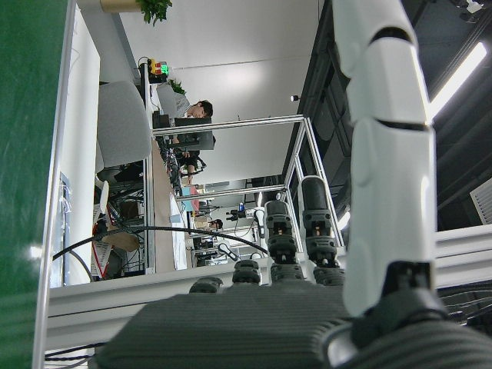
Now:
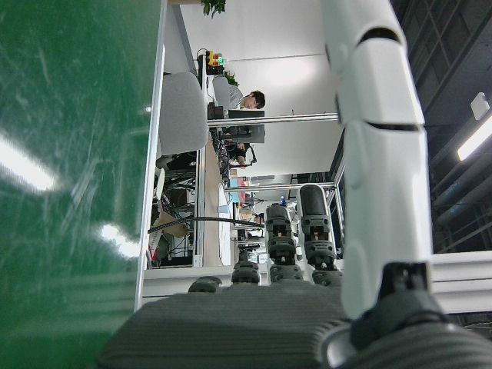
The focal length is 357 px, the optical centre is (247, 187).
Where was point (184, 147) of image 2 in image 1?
[128, 158]
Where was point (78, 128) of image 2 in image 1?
out of view
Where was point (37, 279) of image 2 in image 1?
out of view
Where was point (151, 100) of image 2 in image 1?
[54, 108]
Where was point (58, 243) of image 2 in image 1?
out of view
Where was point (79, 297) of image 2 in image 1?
out of view
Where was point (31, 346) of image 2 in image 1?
out of view
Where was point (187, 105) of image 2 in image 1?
[127, 115]
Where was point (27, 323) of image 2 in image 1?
out of view
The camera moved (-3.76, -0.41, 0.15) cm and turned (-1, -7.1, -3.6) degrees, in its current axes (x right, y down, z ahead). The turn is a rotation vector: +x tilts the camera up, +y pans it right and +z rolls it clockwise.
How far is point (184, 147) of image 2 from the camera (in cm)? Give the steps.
Match in image 1: (128, 158)
Lens distortion: small
Corrected for the turn = (128, 158) rotated by (1, 7.1, 3.6) degrees = (177, 147)
Disparity in x = 177 − 184 = -7 px, too small to triangulate
Depth by eye ≈ 185.6 cm
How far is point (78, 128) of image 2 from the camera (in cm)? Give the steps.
Match in image 1: out of view, so can't triangulate
Depth by eye ≈ 18.2 cm
